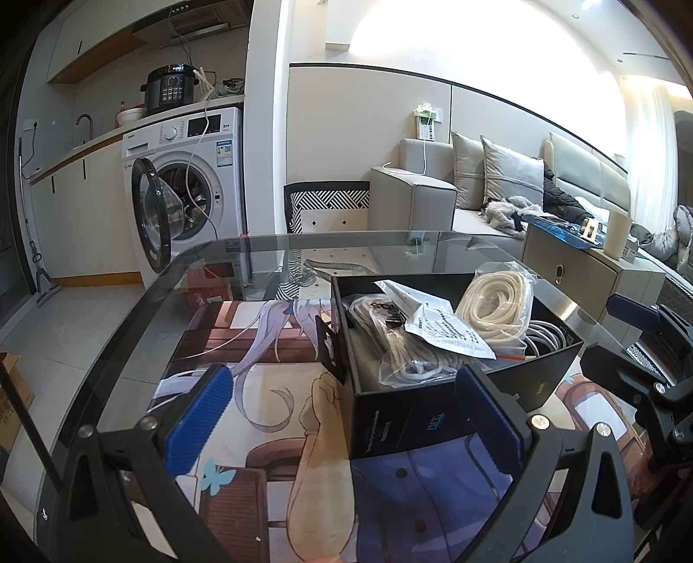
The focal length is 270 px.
The actual distance between pixel x=439, y=479 and pixel x=213, y=452 is close to 154 mm.
Along the camera's viewing axis, pixel x=309, y=457 is 151 mm out.
In camera coordinates, pixel x=526, y=328 has a depth of 154 mm.
Pixel x=546, y=139 is farther from the camera than pixel x=213, y=452 by 1308 mm.
